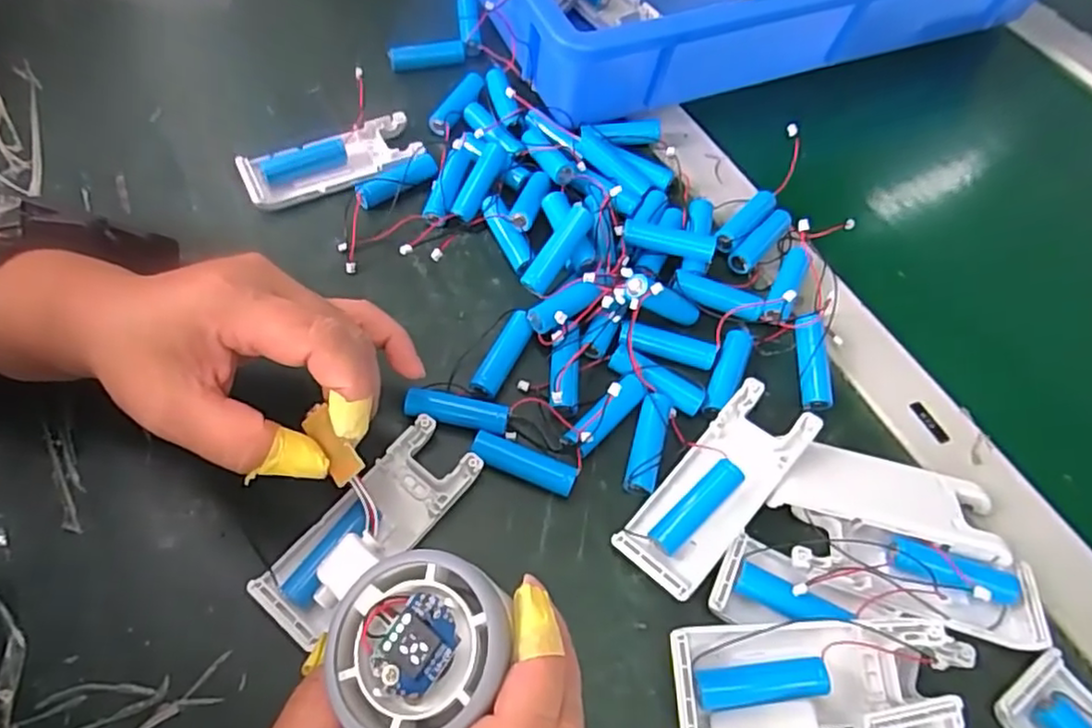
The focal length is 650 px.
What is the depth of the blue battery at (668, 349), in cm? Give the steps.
Edges: (621, 332), (716, 358)
True size: about 5.2 cm
Apparent size = sqrt((716 - 621)^2 + (358 - 332)^2) = 98 px
Depth = focal length * true size / apparent size = 650 * 5.2 / 98 = 34.5 cm
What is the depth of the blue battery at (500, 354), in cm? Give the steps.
Edges: (527, 312), (478, 394)
True size: about 4.9 cm
Apparent size = sqrt((527 - 478)^2 + (394 - 312)^2) = 96 px
Depth = focal length * true size / apparent size = 650 * 4.9 / 96 = 33.2 cm
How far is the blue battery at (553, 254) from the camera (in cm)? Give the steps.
Edges: (588, 209), (529, 291)
True size: about 5.3 cm
Apparent size = sqrt((588 - 529)^2 + (291 - 209)^2) = 101 px
Depth = focal length * true size / apparent size = 650 * 5.3 / 101 = 34.1 cm
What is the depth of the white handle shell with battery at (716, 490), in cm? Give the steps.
Edges: (813, 413), (666, 591)
True size: about 10.6 cm
Apparent size = sqrt((813 - 666)^2 + (591 - 413)^2) = 231 px
Depth = focal length * true size / apparent size = 650 * 10.6 / 231 = 29.8 cm
